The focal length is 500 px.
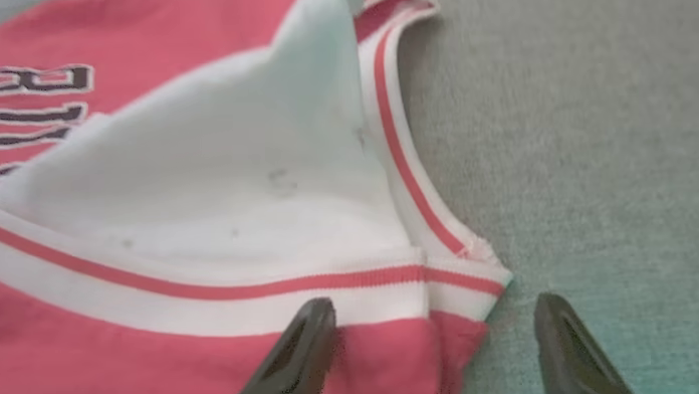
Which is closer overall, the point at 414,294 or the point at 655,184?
the point at 414,294

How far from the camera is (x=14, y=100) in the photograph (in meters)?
0.240

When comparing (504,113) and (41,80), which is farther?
(41,80)

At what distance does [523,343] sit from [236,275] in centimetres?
7.6

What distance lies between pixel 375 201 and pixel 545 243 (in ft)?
0.157

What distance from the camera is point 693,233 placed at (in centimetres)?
11.6

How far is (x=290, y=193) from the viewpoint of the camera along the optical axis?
0.144 meters

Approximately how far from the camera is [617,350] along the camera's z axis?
0.103 m

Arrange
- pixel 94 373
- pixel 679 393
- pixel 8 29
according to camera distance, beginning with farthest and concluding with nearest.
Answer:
pixel 8 29
pixel 94 373
pixel 679 393

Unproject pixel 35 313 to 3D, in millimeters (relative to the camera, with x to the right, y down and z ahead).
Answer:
(-83, 31, 140)

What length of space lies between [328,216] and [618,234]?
7.8cm

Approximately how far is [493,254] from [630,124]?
6.5cm

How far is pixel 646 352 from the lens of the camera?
0.101 m

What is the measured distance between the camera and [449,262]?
121 millimetres

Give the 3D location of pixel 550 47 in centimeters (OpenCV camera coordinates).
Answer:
(7.4, -5.5, 18.2)

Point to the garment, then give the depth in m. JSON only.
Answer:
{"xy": [85, 353], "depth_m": 0.131}

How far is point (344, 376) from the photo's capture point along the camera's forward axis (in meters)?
0.105

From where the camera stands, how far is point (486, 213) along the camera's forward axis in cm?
13.8
